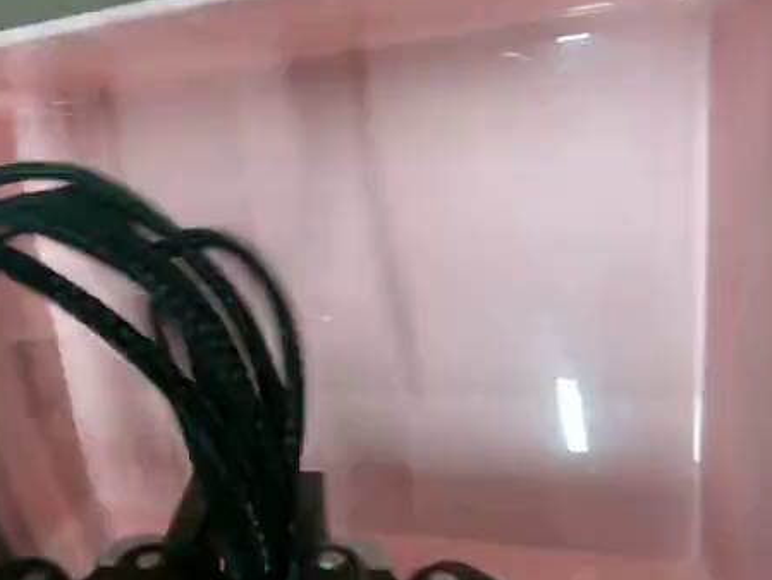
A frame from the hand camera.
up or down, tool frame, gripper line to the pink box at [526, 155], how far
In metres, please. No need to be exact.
up: 0.09 metres

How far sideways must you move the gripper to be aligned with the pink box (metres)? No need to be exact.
right: 0.10 metres

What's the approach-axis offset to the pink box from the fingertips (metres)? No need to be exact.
~0.11 metres

